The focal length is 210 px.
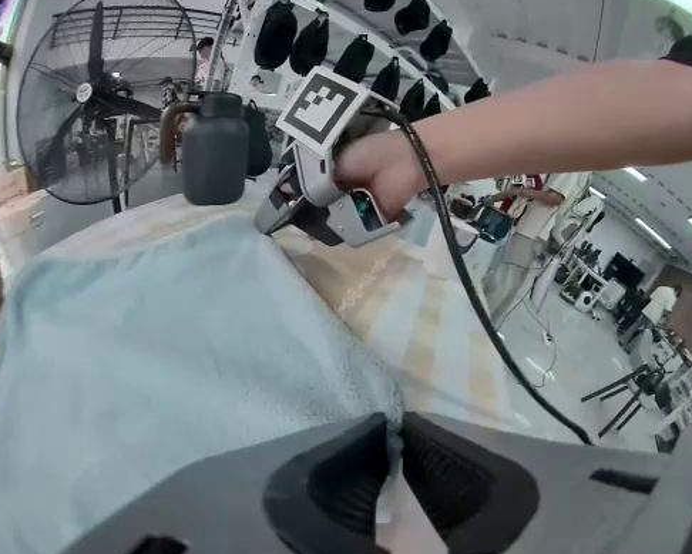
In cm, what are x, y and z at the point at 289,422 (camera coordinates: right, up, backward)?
(-4.0, -9.3, -12.3)

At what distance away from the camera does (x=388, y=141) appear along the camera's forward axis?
172mm

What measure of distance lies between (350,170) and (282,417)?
0.202 meters

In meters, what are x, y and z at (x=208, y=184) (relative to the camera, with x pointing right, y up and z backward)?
(-0.274, 0.186, -0.397)

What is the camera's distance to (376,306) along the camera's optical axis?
24.6cm

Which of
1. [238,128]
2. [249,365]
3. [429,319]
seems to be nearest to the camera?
[249,365]

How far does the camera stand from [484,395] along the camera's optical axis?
0.512ft

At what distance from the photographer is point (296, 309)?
0.176 metres

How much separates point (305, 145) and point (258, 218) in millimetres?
110

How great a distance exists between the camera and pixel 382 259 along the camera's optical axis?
0.357 m

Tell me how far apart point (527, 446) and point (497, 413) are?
0.450ft

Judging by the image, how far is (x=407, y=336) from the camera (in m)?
0.212

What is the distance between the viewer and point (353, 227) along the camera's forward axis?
0.676 ft

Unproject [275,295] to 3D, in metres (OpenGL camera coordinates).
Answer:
(-0.063, -0.016, -0.191)

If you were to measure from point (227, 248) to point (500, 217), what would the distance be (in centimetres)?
177.6

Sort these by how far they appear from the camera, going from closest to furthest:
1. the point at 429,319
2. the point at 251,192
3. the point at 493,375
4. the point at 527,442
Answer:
the point at 527,442 → the point at 493,375 → the point at 429,319 → the point at 251,192

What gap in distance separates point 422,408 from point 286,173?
0.804 feet

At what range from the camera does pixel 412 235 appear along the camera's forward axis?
1.600 meters

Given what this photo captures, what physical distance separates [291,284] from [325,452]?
14.8cm

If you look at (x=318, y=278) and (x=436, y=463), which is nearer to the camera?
(x=436, y=463)

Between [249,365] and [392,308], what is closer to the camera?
[249,365]

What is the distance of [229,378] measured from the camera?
5.60 inches

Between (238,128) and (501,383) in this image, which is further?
(238,128)
